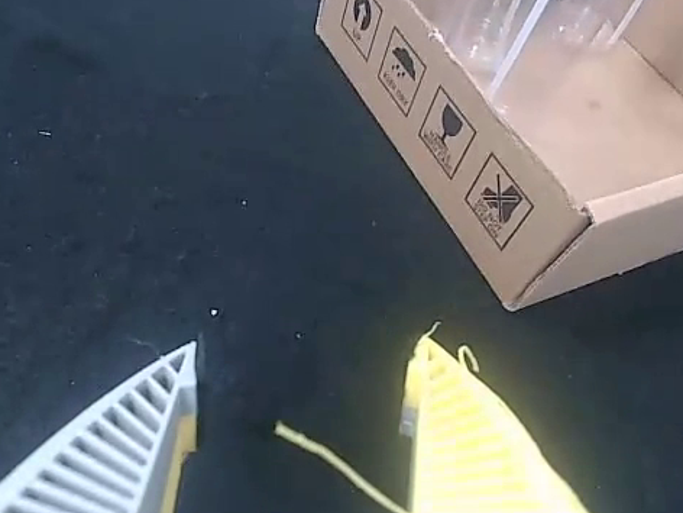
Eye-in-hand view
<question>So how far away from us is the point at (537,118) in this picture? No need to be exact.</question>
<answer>28 centimetres.</answer>
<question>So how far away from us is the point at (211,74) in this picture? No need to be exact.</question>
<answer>27 centimetres.</answer>
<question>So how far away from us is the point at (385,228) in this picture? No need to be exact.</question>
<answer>24 centimetres.</answer>
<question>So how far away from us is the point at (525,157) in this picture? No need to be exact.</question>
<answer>19 centimetres.</answer>
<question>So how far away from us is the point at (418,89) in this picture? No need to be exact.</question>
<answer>23 centimetres.</answer>
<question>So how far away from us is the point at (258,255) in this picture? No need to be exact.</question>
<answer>22 centimetres.</answer>
